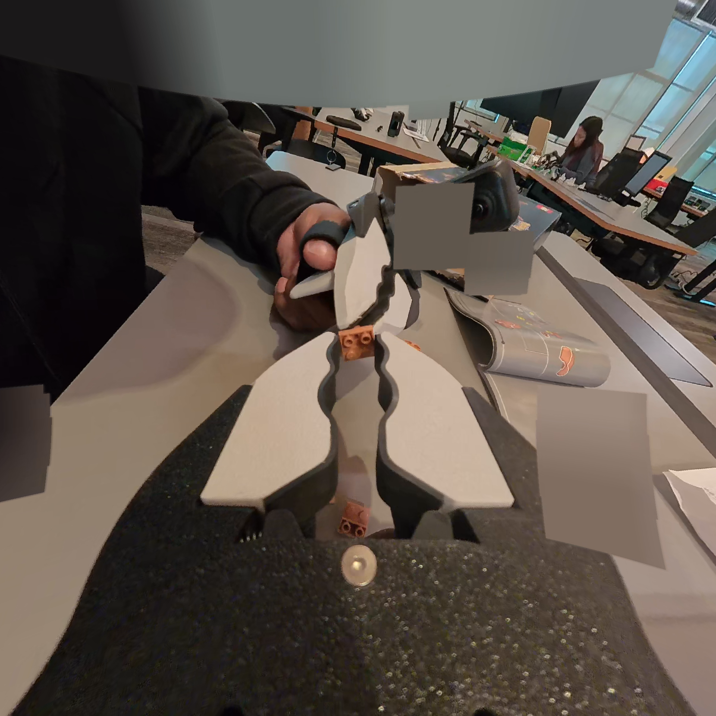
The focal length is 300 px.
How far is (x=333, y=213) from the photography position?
234 mm

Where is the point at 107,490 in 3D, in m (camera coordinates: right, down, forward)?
(-0.132, 0.070, 0.158)

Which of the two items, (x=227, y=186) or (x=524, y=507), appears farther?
(x=227, y=186)

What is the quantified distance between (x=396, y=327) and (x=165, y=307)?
0.674 ft

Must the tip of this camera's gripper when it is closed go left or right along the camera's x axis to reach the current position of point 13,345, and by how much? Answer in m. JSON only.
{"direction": "left", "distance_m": 0.205}

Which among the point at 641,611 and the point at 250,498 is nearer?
the point at 250,498

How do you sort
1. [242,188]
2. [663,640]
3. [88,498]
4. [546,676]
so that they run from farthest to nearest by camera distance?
[242,188], [663,640], [88,498], [546,676]

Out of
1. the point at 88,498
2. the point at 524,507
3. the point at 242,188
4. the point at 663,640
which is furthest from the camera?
the point at 242,188

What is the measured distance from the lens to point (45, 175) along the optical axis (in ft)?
0.59

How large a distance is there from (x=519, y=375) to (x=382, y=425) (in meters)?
0.27

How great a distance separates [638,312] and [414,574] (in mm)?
700

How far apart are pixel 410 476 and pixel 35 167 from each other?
264 millimetres

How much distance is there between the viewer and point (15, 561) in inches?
5.18

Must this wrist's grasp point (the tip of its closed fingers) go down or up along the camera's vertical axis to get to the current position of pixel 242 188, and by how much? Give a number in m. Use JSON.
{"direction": "up", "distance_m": 0.163}

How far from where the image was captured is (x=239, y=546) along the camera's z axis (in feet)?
0.17

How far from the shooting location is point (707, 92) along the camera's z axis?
187.72 inches

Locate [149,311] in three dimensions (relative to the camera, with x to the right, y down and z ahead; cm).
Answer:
(-17.4, -3.9, 25.0)

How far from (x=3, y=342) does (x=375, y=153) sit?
193.5 centimetres

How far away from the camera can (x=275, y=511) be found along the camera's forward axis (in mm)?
60

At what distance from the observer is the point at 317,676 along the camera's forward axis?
0.128ft

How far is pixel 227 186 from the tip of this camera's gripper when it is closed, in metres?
0.27

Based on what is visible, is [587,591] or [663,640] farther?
[663,640]

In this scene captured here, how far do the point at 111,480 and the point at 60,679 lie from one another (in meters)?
0.15

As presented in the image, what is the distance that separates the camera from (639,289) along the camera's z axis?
3421 millimetres

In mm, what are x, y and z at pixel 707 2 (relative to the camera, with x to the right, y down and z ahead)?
(4673, -4762, 4019)

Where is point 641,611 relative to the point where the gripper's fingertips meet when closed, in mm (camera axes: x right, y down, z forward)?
(173, 164, 39)

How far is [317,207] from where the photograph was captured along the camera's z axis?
0.25 metres
